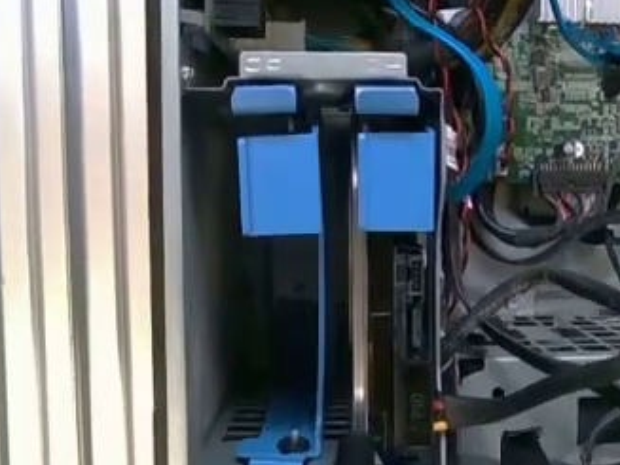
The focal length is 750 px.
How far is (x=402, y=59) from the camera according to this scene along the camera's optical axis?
0.649ft

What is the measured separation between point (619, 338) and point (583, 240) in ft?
0.189

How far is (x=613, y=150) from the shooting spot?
0.331 metres

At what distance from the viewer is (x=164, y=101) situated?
0.187 metres

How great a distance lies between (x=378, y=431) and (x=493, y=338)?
0.075 metres

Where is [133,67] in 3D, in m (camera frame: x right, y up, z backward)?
(-0.081, 0.077, -0.357)

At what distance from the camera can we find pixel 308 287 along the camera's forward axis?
345 mm

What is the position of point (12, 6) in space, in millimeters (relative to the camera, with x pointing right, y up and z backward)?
(-136, 103, -355)

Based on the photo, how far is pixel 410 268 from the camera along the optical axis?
20.5 centimetres

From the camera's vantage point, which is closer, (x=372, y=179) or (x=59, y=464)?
(x=372, y=179)

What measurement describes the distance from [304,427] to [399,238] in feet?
0.279

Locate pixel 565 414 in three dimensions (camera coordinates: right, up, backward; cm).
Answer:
(9.0, -6.4, -25.8)

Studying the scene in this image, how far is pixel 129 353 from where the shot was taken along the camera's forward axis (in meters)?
0.360

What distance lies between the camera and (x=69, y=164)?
1.176 feet

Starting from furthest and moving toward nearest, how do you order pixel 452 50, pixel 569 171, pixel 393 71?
pixel 569 171, pixel 452 50, pixel 393 71

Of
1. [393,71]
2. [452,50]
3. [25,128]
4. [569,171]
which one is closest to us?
[393,71]

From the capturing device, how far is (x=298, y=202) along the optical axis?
200 mm

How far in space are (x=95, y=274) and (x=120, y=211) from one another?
31 millimetres

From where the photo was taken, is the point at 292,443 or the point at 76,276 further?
the point at 76,276

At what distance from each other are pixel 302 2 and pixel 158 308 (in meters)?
0.184

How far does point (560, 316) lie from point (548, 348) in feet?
0.215

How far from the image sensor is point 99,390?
0.361m

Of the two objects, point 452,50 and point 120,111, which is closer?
point 452,50
